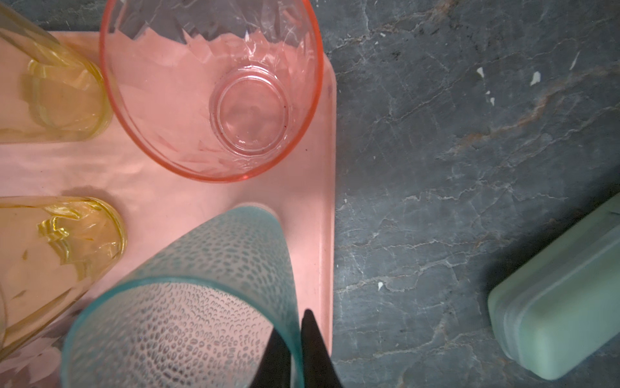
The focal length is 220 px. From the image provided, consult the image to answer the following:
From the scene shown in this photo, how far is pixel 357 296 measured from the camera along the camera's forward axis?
0.657 feet

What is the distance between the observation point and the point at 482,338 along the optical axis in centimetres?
21.1

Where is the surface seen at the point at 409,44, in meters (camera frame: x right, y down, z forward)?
(0.090, -0.111, 0.172)

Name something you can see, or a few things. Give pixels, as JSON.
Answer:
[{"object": "teal tumbler", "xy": [215, 262]}]

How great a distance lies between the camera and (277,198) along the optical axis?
0.182 metres

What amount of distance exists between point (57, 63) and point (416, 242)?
27.8 cm

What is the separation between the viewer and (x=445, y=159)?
0.185 meters

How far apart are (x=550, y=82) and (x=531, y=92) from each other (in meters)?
0.016

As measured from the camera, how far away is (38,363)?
0.466ft

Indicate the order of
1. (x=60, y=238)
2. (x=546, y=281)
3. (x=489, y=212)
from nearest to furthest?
(x=60, y=238), (x=546, y=281), (x=489, y=212)

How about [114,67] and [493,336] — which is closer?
[114,67]

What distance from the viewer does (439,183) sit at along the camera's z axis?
7.40 inches

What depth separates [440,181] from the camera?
18.8 cm

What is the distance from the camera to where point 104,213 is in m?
0.167

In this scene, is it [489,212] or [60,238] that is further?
[489,212]

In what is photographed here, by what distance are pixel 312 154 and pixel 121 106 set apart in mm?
123

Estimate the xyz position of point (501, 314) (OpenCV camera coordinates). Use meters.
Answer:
(0.163, 0.089, 0.173)

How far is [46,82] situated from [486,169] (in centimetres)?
31.0
